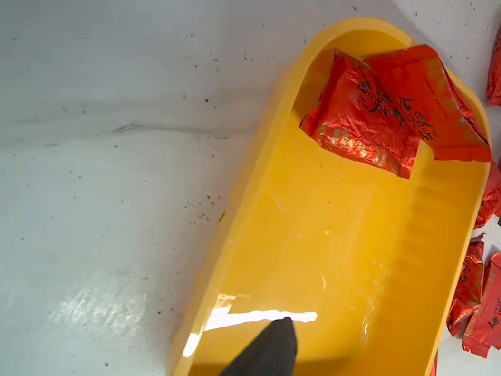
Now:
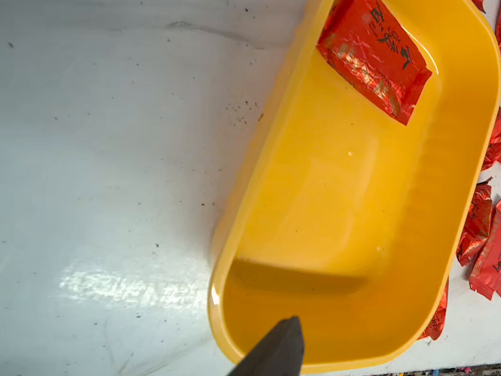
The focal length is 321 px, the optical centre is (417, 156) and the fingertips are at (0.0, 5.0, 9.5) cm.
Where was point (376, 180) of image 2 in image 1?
[357, 254]
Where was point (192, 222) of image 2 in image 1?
[147, 334]
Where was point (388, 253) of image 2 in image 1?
[371, 329]
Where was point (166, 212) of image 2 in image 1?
[116, 328]
